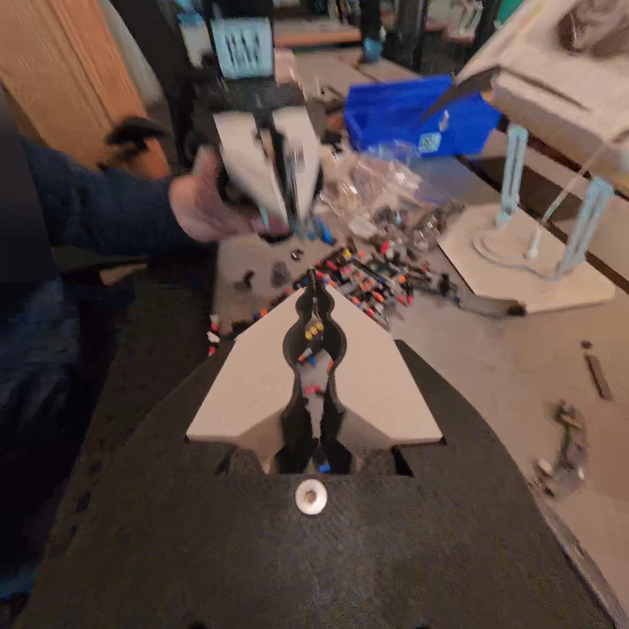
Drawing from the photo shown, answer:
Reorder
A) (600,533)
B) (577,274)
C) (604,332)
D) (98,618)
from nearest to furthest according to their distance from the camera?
1. (98,618)
2. (600,533)
3. (604,332)
4. (577,274)

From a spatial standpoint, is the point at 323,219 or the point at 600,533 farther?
the point at 323,219

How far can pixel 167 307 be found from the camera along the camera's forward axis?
1.057 feet

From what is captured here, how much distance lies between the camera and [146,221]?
1.094 ft

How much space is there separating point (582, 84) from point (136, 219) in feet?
1.548

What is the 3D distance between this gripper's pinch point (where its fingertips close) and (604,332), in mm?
346

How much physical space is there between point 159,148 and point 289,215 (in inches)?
30.21

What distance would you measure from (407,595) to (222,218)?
290 millimetres

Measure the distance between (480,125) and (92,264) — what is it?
0.773m

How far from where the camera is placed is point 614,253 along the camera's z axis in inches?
14.49

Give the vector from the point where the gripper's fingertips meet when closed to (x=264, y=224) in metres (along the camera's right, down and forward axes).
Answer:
(-0.044, -0.063, 0.076)

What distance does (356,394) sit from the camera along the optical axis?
0.244ft

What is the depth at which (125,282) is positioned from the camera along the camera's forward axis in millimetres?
461

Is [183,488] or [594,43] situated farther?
[594,43]

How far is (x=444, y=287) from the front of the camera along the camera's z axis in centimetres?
32.1

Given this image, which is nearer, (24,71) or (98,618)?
(98,618)

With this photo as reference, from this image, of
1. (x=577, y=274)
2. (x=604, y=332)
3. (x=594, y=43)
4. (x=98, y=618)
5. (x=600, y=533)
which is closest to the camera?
(x=98, y=618)

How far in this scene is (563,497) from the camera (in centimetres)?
19.6

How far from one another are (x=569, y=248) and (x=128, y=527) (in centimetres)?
40.5

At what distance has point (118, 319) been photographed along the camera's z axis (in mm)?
424

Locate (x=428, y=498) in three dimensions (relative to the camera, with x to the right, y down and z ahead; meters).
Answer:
(0.021, 0.034, 0.049)

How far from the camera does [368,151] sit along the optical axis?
1.784 ft

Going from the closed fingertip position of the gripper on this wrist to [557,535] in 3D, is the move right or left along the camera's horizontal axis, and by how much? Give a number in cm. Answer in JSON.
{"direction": "right", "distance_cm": 16.1}

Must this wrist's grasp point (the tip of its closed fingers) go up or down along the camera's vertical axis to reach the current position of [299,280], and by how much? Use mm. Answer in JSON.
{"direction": "up", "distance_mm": 31}

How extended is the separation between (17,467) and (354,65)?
186.9cm

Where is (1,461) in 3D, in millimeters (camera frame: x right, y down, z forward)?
(-279, 131, 236)

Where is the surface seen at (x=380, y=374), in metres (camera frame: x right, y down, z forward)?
(0.020, 0.018, 0.081)
